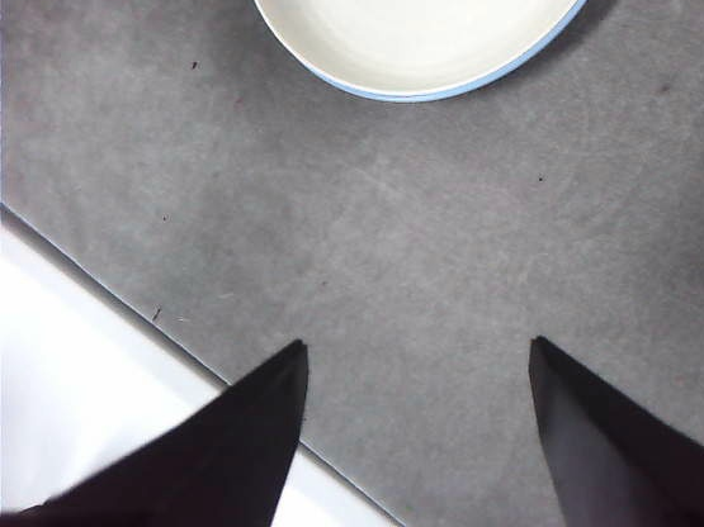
Question: to point at the white plate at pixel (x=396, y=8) how must the gripper move in left right and up down
A rough figure will do.
Answer: Left by 0 inches, up by 3 inches.

Question: Could you estimate how far the white plate is from the camera? A rough figure will do.
Answer: About 12 inches.

